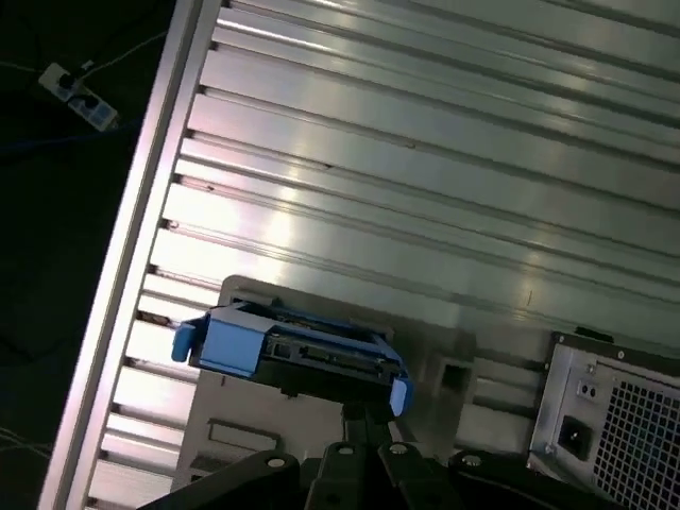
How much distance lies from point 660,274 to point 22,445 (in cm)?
148.7

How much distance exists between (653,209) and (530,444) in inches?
9.15

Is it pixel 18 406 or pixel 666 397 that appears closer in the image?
pixel 666 397

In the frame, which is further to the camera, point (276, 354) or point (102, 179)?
point (102, 179)

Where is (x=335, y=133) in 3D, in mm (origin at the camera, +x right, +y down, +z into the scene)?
(-2, -109, 364)

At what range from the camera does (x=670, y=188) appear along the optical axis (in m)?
0.369

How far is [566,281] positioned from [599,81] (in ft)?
0.594

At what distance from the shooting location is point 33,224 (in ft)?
3.819

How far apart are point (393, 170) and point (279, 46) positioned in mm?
147

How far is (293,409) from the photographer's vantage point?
13.56 inches

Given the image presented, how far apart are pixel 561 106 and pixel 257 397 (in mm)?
363

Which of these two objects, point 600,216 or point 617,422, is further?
point 600,216

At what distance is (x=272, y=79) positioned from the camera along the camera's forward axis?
14.37 inches

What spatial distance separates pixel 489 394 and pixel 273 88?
32.2 cm

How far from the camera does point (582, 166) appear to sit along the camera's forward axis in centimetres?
36.8

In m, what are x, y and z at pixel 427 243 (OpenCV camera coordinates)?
(0.078, -0.014, 0.364)

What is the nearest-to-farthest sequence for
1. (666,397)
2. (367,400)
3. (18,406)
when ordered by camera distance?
(367,400), (666,397), (18,406)

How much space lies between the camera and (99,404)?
0.350m

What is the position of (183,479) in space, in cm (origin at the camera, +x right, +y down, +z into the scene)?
(-12.4, 17.7, 33.7)

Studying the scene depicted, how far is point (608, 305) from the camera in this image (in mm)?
364

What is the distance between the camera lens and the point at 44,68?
1.175 m

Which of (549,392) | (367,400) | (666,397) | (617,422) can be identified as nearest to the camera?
(367,400)

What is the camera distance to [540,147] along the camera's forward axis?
36.8cm
